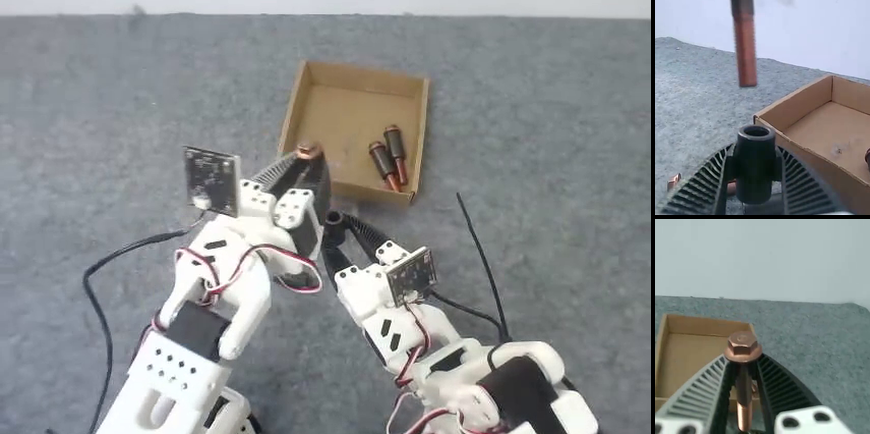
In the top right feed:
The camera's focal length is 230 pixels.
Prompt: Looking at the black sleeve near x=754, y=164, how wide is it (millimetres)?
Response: 20

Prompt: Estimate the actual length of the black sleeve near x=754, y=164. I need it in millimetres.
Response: 38

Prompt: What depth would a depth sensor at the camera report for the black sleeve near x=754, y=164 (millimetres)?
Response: 109

